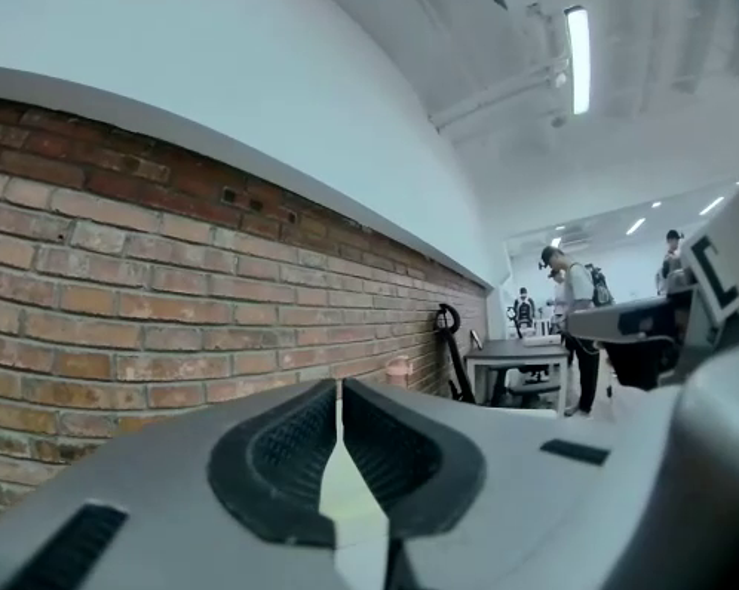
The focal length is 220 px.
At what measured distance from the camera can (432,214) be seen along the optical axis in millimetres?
1200

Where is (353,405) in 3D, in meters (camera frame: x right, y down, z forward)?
(-0.006, 0.052, 0.101)

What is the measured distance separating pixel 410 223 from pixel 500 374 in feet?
3.986

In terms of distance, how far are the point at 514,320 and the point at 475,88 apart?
278.0cm

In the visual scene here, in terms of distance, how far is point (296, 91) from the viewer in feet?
1.535

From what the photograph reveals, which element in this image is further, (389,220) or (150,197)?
(389,220)

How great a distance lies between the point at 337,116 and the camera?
61.2 cm

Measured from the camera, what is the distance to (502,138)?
230.9 centimetres

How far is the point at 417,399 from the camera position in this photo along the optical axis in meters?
0.090

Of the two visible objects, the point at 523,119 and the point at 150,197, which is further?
the point at 523,119

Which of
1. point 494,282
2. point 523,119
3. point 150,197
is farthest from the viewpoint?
point 494,282

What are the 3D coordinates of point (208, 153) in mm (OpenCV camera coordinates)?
(-354, -313, 354)

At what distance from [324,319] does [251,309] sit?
0.778 feet

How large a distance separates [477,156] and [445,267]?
84.17 inches

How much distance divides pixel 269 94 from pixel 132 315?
61.1 cm

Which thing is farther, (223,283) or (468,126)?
(468,126)

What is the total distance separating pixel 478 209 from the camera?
2.856 metres

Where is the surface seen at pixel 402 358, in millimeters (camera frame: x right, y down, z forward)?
(123, 230, 813)

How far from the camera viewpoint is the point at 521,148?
8.208 feet

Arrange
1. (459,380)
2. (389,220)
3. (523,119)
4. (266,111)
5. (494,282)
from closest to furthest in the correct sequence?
1. (266,111)
2. (389,220)
3. (459,380)
4. (523,119)
5. (494,282)

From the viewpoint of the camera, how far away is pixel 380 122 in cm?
86.8

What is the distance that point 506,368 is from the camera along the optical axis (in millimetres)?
1420

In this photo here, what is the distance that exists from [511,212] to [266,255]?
3379 millimetres
